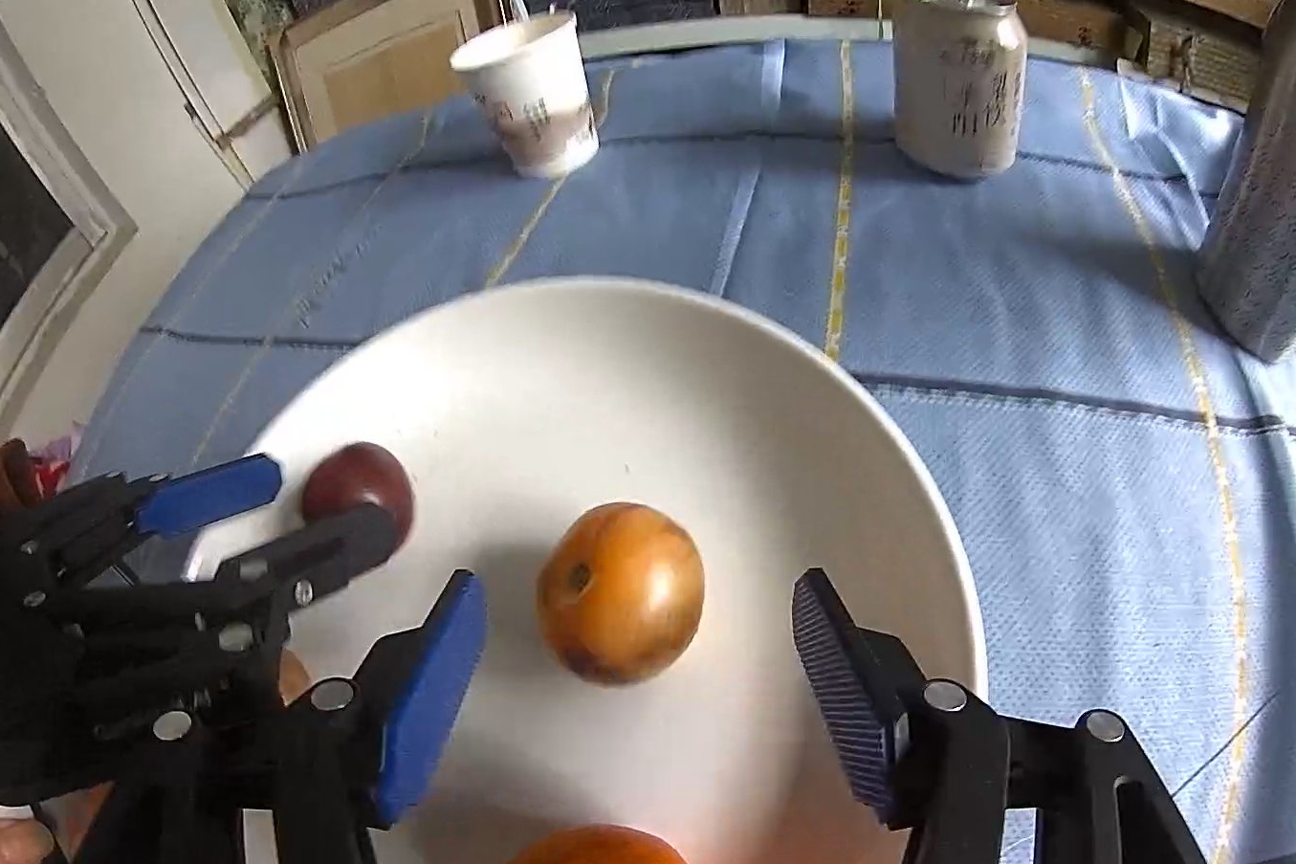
Of the cup and the yellow-orange fruit near (621, 591), the smaller one in real life is the yellow-orange fruit.
The yellow-orange fruit near (621, 591) is the target; the vertical direction the cup needs to travel in the image is down.
The yellow-orange fruit near (621, 591), as compared with the plum, is found further to the right in the image.
Since the plate near (621, 371) won't move, the plum must go to the right in the image to meet it.
Along the image's vertical axis, the plum is displaced from the cup in this direction: down.
